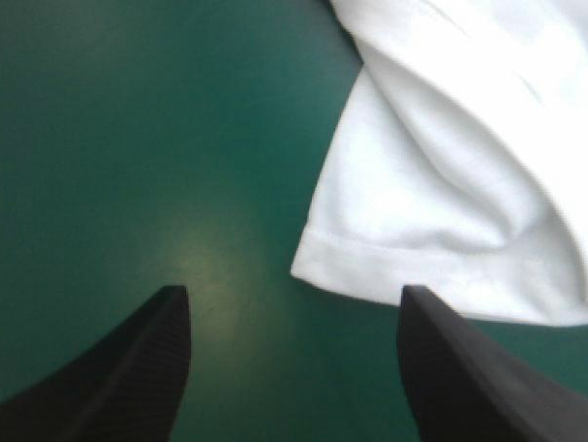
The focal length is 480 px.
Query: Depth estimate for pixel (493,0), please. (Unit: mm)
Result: 161 mm
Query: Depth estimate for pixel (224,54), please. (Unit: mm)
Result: 181 mm
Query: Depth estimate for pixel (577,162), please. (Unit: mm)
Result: 165 mm
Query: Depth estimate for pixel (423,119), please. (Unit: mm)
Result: 158 mm
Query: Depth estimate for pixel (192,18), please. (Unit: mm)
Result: 181 mm
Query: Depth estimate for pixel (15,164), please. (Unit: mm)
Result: 201 mm
